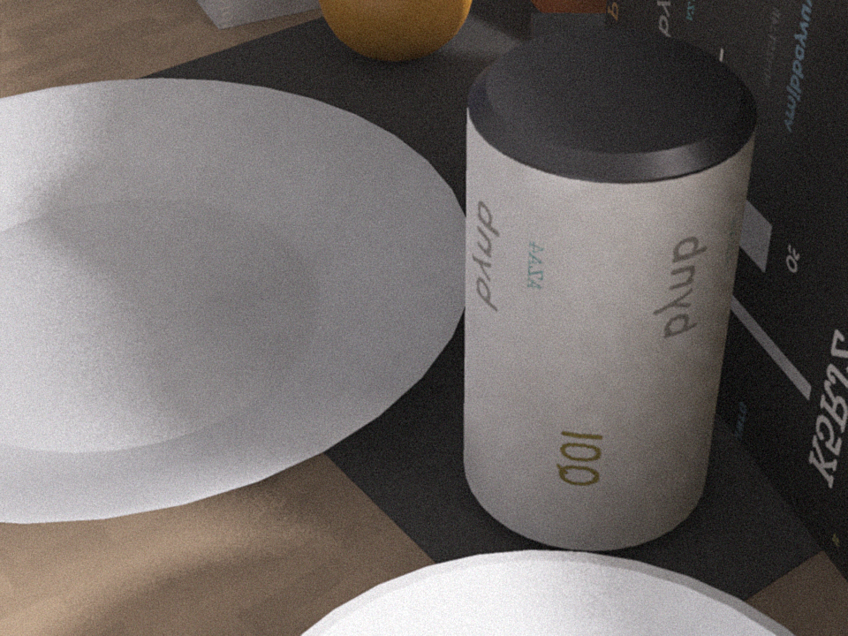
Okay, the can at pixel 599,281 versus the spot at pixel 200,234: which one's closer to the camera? can at pixel 599,281
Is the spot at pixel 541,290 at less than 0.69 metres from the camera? yes
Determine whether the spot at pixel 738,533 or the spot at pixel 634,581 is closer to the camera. spot at pixel 634,581
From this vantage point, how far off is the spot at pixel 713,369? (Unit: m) 0.372
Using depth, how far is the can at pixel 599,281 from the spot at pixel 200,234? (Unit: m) 0.205
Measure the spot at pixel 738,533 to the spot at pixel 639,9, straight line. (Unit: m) 0.149
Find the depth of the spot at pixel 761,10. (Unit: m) 0.366
